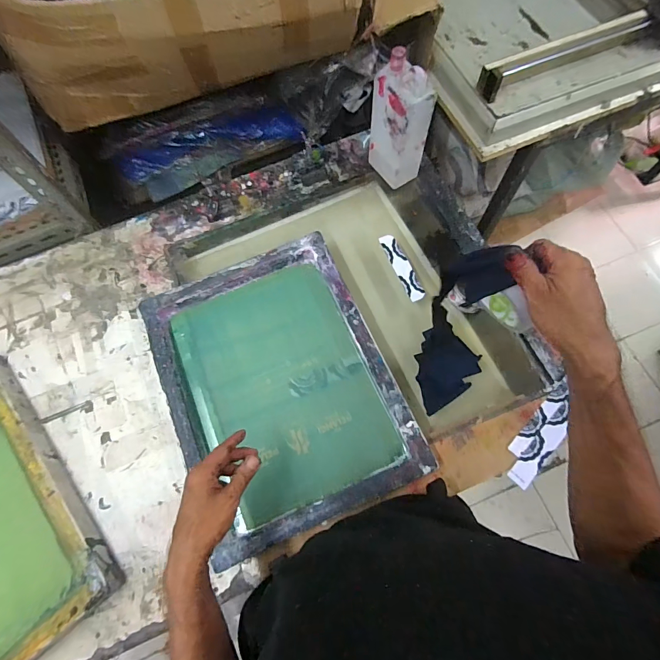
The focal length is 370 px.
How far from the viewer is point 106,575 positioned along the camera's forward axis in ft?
1.685

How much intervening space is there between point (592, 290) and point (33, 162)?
828 mm

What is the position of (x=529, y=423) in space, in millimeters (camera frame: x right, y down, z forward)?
(318, 149, 584)

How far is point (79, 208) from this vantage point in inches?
28.63

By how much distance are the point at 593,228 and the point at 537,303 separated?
5.047 feet

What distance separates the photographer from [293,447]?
591mm

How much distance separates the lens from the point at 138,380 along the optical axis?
2.120 ft

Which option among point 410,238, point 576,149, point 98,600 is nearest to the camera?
point 98,600

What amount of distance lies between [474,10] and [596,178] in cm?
83.5

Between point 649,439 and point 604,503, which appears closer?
point 604,503

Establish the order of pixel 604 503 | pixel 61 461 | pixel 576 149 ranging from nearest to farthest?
1. pixel 604 503
2. pixel 61 461
3. pixel 576 149

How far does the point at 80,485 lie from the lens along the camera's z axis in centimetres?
58.6

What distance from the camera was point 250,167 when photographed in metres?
1.008

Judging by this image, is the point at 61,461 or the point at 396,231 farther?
the point at 396,231

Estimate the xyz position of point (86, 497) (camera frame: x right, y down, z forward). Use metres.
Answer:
(-0.384, 0.264, 0.576)

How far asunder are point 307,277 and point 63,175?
1.850 ft

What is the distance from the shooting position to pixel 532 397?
599 mm

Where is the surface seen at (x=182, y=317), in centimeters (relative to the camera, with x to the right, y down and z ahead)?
(-27.3, -2.3, 67.9)

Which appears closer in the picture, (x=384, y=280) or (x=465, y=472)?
(x=465, y=472)

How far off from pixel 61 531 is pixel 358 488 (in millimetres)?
428

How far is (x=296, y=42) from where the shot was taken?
2.082ft

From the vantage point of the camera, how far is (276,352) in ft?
2.108

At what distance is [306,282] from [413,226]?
0.255 m
